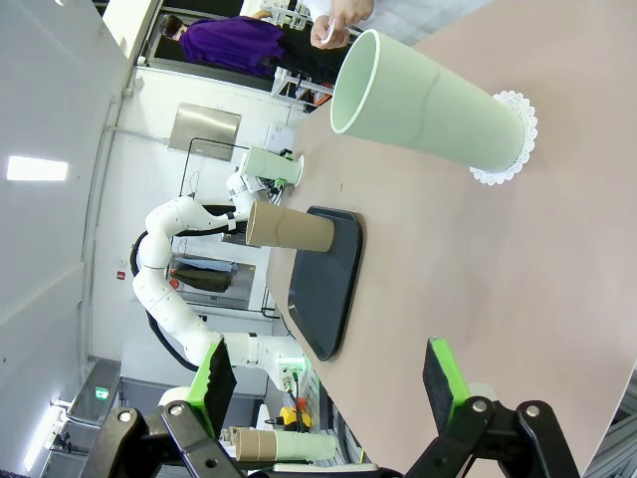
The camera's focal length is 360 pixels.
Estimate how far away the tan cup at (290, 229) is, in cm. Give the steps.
True size ≈ 6.8 cm
Edge pixels: (288, 247), (293, 210)
Apparent size = √((293 - 288)² + (247 - 210)²) = 37 px
Distance from the camera = focal length · true size / apparent size = 360 · 6.8 / 37 = 66.2 cm
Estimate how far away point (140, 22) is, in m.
3.390
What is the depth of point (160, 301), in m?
0.977
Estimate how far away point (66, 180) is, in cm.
283.2
